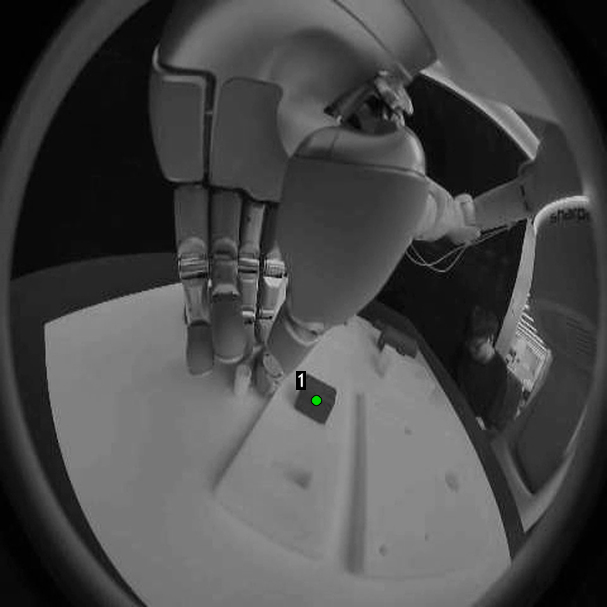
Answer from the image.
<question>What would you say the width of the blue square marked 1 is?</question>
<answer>21 millimeters</answer>
